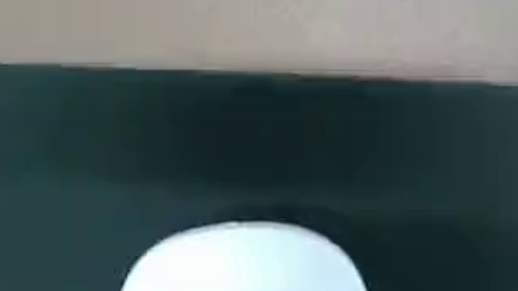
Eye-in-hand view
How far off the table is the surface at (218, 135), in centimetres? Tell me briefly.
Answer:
Its height is 0.0 centimetres.
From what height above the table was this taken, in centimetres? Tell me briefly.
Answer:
The camera is at 17.4 centimetres.
